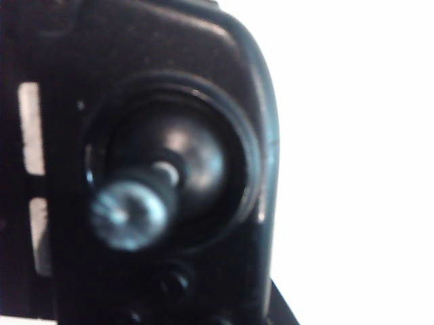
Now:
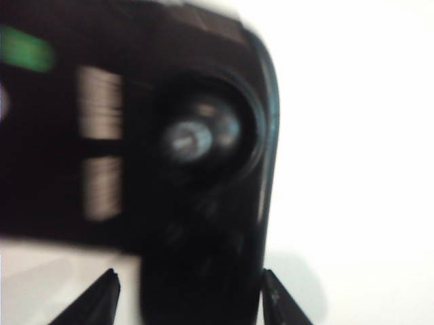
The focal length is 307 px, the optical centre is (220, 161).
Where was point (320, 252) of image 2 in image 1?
out of view
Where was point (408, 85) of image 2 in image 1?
out of view
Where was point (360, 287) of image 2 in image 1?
out of view
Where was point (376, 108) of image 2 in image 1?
out of view
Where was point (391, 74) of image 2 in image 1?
out of view
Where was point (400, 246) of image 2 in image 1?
out of view
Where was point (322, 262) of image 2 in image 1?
out of view
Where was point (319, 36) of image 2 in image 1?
out of view
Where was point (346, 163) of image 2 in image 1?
out of view
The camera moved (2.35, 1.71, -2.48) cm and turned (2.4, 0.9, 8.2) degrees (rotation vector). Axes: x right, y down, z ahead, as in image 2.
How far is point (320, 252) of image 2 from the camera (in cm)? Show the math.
Match in image 1: out of view, so can't triangulate
Depth by eye: about 13.3 cm
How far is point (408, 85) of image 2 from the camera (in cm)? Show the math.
Match in image 1: out of view, so can't triangulate
Depth by eye: about 10.8 cm
